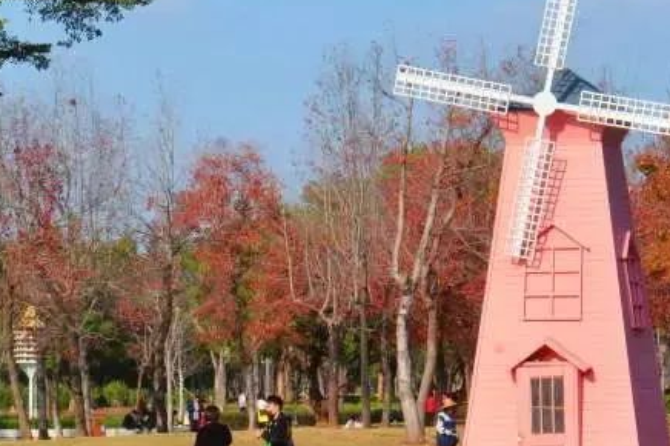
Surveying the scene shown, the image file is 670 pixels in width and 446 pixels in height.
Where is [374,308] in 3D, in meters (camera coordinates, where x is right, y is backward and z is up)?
(1.34, -71.13, -2.92)

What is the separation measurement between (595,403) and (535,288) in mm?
2290

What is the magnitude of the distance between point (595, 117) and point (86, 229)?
3010 cm

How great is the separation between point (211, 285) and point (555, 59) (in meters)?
36.9

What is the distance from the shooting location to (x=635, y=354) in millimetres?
36561

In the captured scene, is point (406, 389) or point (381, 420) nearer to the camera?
point (406, 389)

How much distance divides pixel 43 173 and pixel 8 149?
1.27 meters

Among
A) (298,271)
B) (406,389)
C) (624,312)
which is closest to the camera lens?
(624,312)

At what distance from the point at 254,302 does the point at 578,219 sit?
1351 inches

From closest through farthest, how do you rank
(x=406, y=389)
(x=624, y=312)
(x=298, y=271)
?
(x=624, y=312) < (x=406, y=389) < (x=298, y=271)

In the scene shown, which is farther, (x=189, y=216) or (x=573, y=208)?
(x=189, y=216)

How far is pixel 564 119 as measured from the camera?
3696 centimetres

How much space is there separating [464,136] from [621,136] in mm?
22916

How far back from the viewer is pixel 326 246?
64132mm

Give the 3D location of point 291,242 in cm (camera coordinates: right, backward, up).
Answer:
(-145, -6902, -64)

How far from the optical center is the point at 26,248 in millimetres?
61235

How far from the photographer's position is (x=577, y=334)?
36.4 m

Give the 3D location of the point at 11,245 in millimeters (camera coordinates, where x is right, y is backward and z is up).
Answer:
(-9591, -61677, -661)

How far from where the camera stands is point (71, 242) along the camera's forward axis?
62.2 metres

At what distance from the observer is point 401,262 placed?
2508 inches

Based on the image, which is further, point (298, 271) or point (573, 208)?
point (298, 271)

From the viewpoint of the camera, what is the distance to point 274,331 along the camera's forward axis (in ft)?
227

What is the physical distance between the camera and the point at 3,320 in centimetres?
6028
